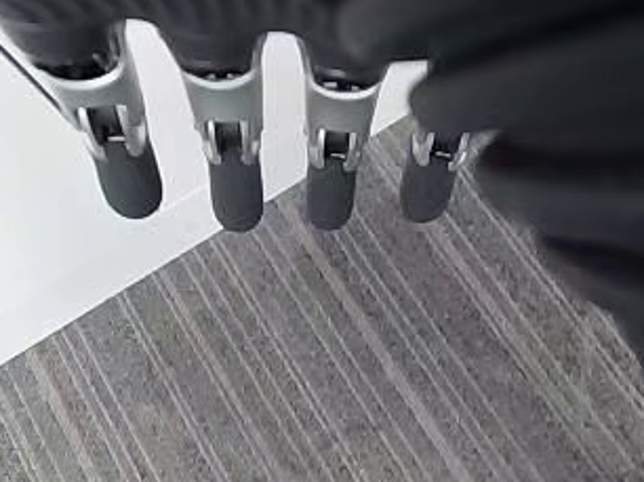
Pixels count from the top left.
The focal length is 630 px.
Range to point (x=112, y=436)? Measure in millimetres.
623 millimetres
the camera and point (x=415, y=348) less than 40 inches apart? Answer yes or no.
yes
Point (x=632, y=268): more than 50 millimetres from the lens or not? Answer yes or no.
yes
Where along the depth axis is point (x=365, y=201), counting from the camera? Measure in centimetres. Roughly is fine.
65 centimetres
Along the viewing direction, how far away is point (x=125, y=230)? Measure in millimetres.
619 millimetres
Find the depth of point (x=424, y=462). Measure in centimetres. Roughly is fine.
56 centimetres
